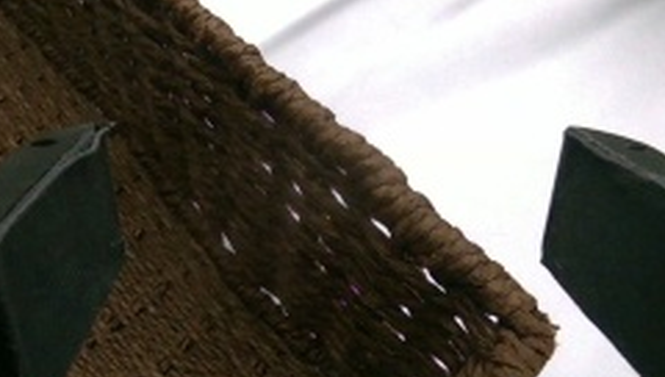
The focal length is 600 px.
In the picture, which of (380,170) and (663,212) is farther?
(380,170)

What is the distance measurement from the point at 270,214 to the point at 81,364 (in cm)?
9.6

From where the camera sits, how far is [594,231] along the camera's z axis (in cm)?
10.1

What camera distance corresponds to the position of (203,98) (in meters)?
0.18

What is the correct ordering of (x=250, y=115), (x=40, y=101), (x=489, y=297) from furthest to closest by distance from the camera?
(x=40, y=101), (x=250, y=115), (x=489, y=297)

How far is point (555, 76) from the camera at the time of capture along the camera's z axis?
345mm

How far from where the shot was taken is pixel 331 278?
0.18m

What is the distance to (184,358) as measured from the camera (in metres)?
0.22

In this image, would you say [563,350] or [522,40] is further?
[522,40]

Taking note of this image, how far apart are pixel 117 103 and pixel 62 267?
185mm

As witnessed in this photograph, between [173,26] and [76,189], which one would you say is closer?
[76,189]

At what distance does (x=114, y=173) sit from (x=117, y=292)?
0.192 ft

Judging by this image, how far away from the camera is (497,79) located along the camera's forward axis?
33.6 cm

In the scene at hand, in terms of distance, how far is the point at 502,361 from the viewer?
0.370ft

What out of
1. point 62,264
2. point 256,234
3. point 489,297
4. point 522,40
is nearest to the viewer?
point 62,264

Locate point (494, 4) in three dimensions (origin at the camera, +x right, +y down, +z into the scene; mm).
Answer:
(97, -111, 374)

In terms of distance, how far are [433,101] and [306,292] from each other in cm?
15.9

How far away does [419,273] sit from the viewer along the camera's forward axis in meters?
0.14

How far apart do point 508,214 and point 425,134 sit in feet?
0.19

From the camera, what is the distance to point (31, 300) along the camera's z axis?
76 millimetres

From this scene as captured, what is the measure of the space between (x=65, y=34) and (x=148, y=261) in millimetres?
106

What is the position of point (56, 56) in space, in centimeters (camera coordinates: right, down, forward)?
(-13.4, -6.4, 28.7)

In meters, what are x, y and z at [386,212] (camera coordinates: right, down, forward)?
(0.012, 0.005, 0.133)
